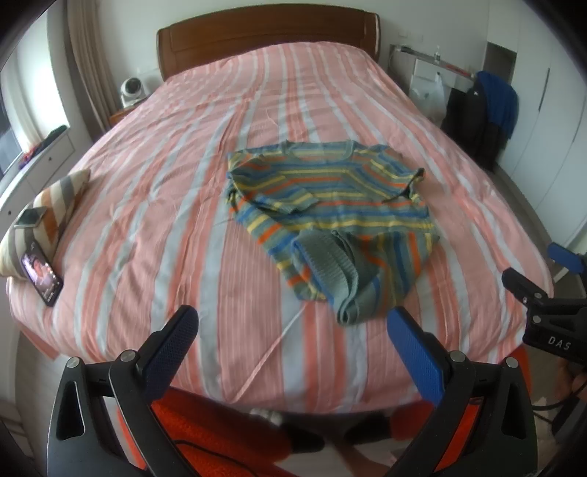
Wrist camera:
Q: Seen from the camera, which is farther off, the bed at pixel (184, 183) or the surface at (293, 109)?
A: the surface at (293, 109)
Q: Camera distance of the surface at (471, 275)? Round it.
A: about 28 cm
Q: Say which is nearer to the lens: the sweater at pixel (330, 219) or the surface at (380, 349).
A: the surface at (380, 349)
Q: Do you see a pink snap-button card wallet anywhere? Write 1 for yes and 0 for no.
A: 0
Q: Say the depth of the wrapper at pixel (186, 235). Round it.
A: no wrapper visible
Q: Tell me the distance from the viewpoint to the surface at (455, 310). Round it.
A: about 25 cm
